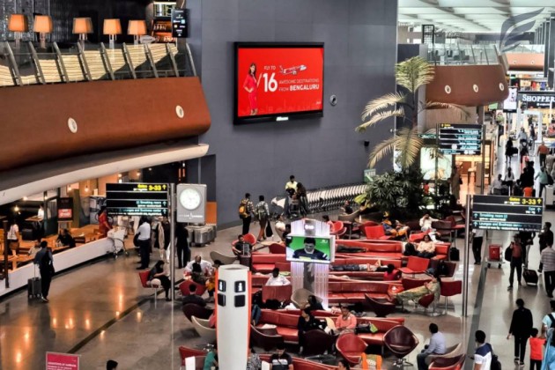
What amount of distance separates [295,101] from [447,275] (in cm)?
1211

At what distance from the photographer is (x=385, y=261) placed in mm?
23281

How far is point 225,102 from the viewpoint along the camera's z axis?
30.5 metres

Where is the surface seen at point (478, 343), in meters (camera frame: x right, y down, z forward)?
(3.06, 2.40, 15.36)

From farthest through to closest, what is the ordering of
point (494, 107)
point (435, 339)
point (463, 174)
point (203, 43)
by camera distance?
point (494, 107)
point (463, 174)
point (203, 43)
point (435, 339)

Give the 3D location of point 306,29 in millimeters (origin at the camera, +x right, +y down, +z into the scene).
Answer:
(942, -5115, 33281)

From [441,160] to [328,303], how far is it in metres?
18.1

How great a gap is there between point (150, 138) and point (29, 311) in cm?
585

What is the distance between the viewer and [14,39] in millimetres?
24406

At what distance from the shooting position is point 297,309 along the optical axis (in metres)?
18.8

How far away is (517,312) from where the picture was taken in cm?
1708

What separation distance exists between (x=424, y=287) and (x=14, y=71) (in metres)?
9.16

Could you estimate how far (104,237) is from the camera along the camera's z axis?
86.5 feet

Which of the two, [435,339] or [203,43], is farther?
[203,43]

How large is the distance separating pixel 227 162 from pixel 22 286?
32.6ft

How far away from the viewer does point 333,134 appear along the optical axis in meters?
35.2

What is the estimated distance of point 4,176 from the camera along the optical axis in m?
19.0

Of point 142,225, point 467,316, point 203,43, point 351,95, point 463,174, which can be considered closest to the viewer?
point 467,316

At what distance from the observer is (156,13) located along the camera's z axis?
3556cm

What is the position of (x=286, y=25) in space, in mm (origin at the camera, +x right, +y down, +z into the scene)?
(297, -5108, 32500)

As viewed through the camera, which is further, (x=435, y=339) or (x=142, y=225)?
(x=142, y=225)

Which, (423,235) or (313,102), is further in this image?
(313,102)

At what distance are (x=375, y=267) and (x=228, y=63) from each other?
10.0 metres
